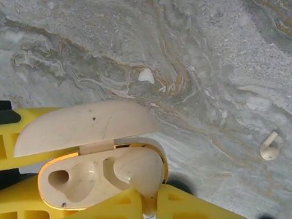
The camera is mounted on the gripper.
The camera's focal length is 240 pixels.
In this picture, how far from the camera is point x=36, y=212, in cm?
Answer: approximately 10.8 centimeters
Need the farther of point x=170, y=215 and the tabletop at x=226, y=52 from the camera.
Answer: the tabletop at x=226, y=52
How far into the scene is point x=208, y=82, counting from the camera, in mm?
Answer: approximately 279 millimeters
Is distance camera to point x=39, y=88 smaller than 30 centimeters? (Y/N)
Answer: N
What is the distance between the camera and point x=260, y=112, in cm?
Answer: approximately 26.2 centimeters
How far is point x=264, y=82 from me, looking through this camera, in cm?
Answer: approximately 25.9 centimeters
